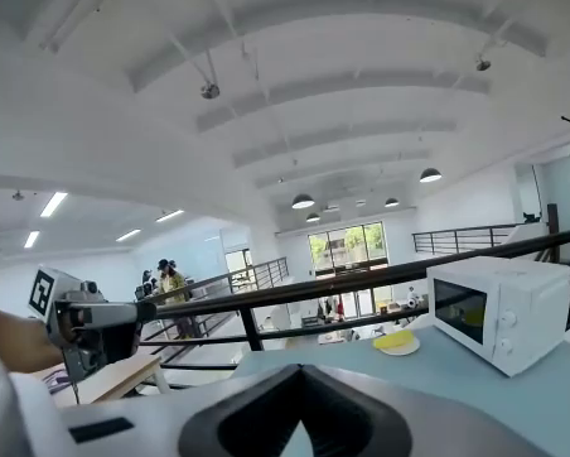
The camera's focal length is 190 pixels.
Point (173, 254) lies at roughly 570 centimetres from the camera.
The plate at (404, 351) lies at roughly 47 centimetres from the camera.
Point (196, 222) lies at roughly 562 centimetres from the camera.
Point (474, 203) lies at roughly 360 centimetres from the camera.
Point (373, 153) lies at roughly 506 centimetres from the camera.
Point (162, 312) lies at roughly 93 centimetres from the camera.
